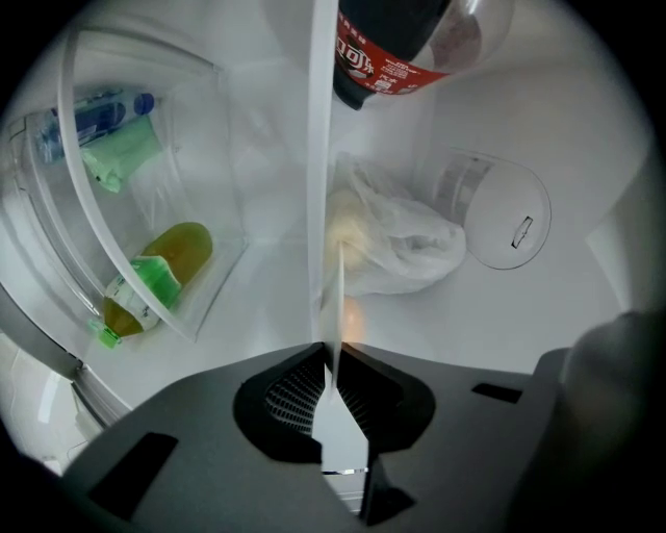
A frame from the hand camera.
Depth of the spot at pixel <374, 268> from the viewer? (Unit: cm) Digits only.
22.4

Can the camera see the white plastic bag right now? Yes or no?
yes

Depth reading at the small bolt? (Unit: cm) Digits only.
not in view

